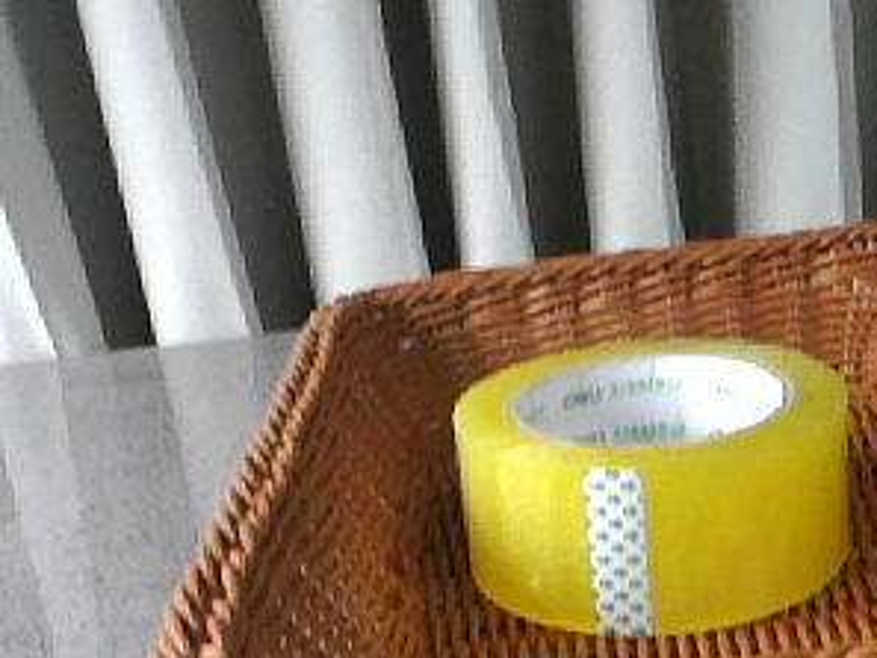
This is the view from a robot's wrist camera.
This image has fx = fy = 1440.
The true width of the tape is 10.8 centimetres.
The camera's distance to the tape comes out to 36.6 centimetres.
